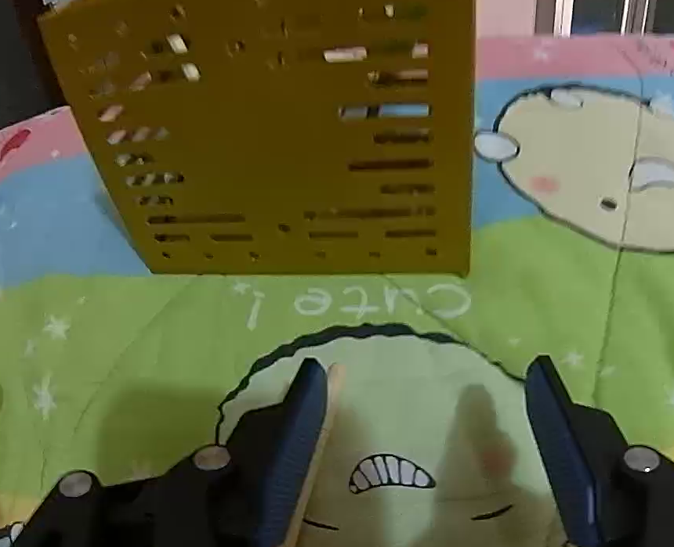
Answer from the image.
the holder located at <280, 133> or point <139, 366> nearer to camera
The closer one is the holder located at <280, 133>.

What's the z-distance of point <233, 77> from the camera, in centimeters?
Estimated at 14.4 centimeters.

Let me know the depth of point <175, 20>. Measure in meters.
Looks like 0.131 meters.

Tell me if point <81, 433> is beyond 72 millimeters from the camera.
yes

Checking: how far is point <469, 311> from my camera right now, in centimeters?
17.7 centimeters from the camera.

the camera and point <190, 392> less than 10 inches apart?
yes

